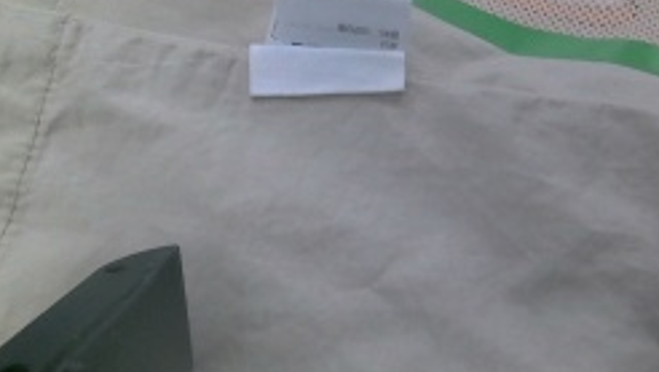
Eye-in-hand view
(1) What's the camera's distance to the white sewn-in label located at [338, 38]?
1) 8.8 in 2) 4.8 in
Solution: 2) 4.8 in
(2) Depth order question: does the spot at pixel [151, 309] come after the spot at pixel [579, 6] going away from the camera?
1) No 2) Yes
Solution: 1) No
(3) Depth reading at the spot at pixel [561, 223]?
1) 4.0 in 2) 2.4 in
Solution: 1) 4.0 in
(4) In this picture, how far from the camera is the spot at pixel [625, 33]?
1) 17.1 in 2) 9.4 in 3) 5.1 in
Solution: 3) 5.1 in
(5) Let me know the depth of the spot at pixel [405, 89].
1) 2.3 in 2) 4.8 in 3) 1.1 in
Solution: 2) 4.8 in
(6) Okay, the spot at pixel [108, 306] versus the spot at pixel [542, 186]: which one's closer to the camera?
1) the spot at pixel [108, 306] 2) the spot at pixel [542, 186]
Solution: 1) the spot at pixel [108, 306]
